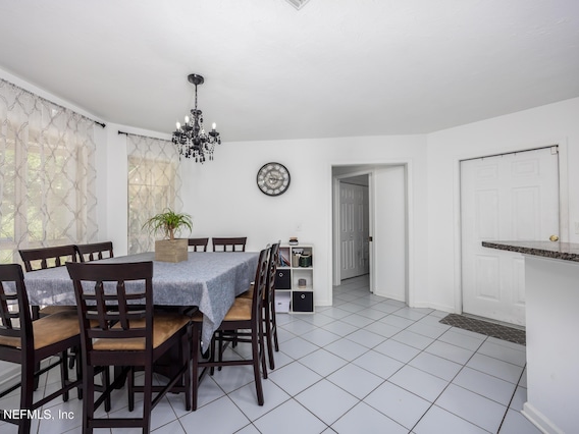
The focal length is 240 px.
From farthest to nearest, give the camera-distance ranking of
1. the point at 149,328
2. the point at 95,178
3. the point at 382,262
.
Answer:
the point at 382,262 > the point at 95,178 > the point at 149,328

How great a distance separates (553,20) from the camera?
58.6 inches

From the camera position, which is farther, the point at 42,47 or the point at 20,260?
the point at 20,260

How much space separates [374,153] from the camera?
3553 millimetres

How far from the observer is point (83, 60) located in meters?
1.87

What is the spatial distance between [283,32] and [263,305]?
6.82ft

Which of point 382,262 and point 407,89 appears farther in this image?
point 382,262

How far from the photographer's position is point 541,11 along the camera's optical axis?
1.42 m

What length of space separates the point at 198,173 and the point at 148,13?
8.15 feet

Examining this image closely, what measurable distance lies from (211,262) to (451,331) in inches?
107

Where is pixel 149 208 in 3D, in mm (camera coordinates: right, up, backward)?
(-1944, 120, -3320)

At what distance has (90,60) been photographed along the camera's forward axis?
187 centimetres

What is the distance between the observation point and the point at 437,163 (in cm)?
336

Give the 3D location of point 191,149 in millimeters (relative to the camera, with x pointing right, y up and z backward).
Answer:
(-891, 614, -2168)

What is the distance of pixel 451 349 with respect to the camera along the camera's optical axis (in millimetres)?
2328

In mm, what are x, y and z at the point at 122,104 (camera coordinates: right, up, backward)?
(-1808, 1222, -2598)

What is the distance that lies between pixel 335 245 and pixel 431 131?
2.36 meters

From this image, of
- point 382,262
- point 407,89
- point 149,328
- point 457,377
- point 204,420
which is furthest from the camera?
point 382,262

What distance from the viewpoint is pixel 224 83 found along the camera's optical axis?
218 cm

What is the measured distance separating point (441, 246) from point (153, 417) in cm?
360

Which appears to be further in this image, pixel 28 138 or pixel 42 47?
pixel 28 138

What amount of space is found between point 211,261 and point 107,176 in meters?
2.11

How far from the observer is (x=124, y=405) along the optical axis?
165cm
